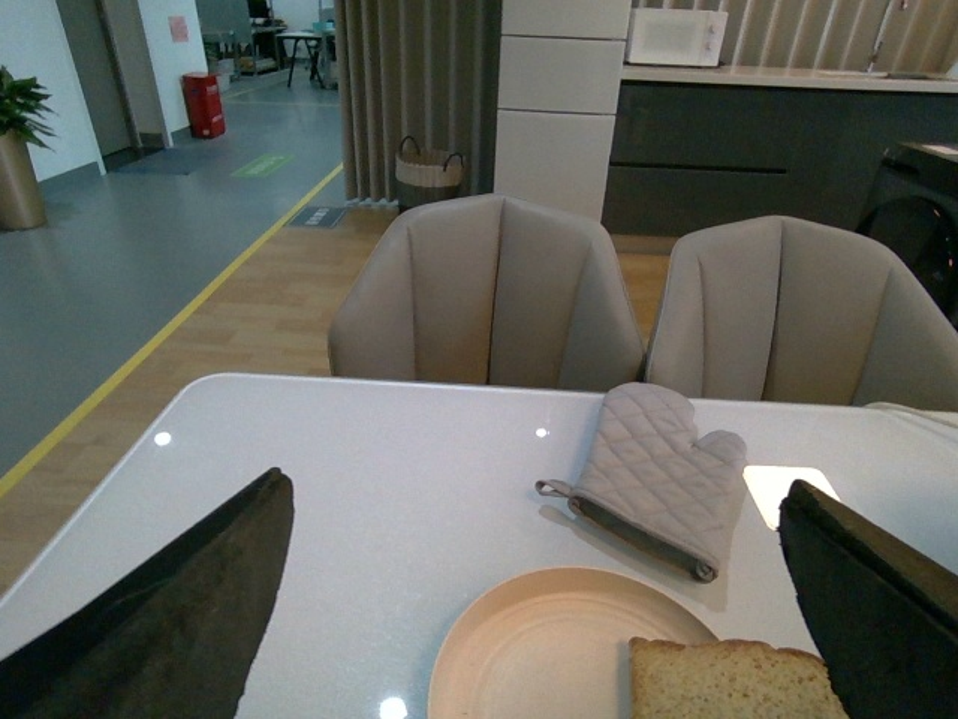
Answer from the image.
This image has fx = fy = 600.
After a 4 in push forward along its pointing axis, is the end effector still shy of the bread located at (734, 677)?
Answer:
yes
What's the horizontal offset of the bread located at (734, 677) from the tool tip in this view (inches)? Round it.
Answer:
right 7 in
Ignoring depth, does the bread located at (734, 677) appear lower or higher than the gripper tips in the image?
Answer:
lower
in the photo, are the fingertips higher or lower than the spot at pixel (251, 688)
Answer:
higher
